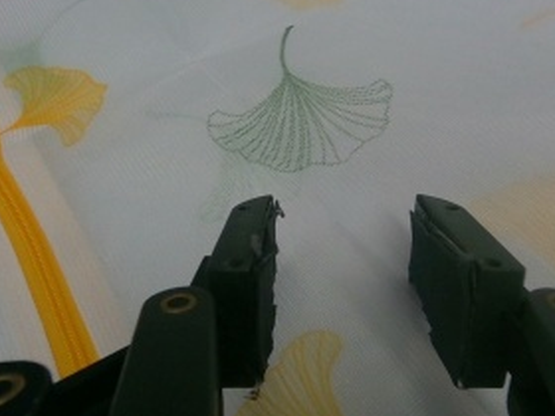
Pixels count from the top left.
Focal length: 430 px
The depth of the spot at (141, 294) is twelve centimetres.
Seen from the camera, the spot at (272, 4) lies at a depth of sixteen centimetres.
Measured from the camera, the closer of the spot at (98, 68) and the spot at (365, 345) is the spot at (365, 345).
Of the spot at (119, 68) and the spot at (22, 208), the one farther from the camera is the spot at (119, 68).
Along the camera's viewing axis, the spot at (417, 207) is nine centimetres out.
